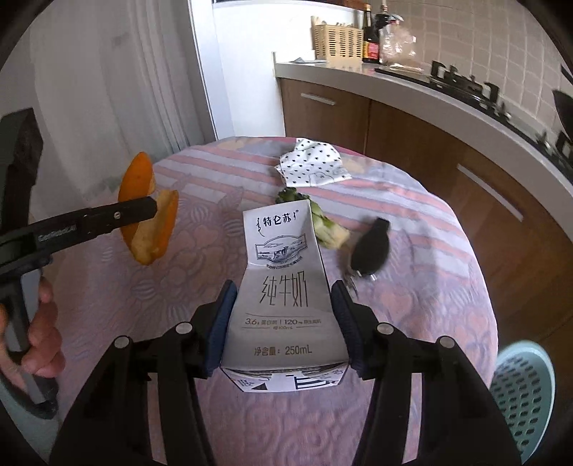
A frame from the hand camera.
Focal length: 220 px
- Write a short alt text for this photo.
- A black gripper reaches over a kitchen table with a striped covering, where a grey and white packet lies among a few scraps.
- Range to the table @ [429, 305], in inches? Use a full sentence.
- The distance between the lens and the table @ [429, 305] is 6.1 inches.
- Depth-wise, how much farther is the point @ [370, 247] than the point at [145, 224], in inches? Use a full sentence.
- Taking the point at [145, 224] as the reference, the point @ [370, 247] is farther away by 1.9 inches.
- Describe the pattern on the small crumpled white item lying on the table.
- It is white with small dark dots scattered over it.
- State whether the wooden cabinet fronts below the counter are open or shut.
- The wooden cabinet fronts are shut.
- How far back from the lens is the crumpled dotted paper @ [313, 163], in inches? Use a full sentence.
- The depth of the crumpled dotted paper @ [313, 163] is 10.5 inches.
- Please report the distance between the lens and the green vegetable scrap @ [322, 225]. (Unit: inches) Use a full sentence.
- The green vegetable scrap @ [322, 225] appears at a camera distance of 7.9 inches.
